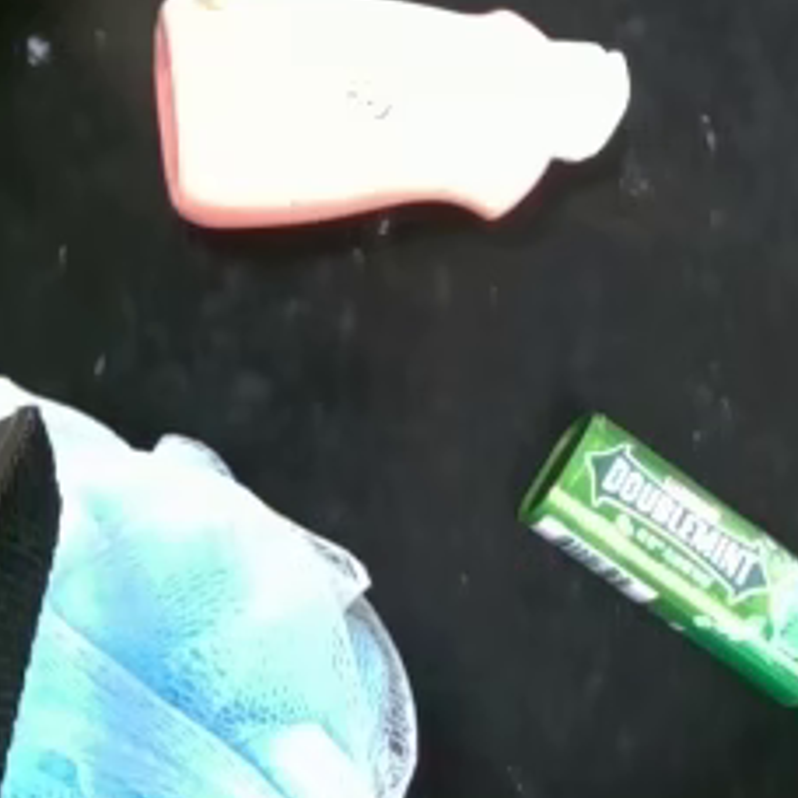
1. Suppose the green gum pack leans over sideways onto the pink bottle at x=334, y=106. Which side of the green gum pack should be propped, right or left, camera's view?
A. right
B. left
B.
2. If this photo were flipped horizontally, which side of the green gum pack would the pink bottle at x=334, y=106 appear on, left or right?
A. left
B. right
B.
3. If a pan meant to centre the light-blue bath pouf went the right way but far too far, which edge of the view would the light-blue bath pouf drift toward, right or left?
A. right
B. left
A.
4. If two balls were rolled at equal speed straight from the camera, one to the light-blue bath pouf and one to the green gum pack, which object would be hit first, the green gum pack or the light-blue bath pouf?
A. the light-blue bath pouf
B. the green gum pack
A.
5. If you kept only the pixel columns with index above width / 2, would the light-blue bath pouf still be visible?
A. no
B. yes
A.
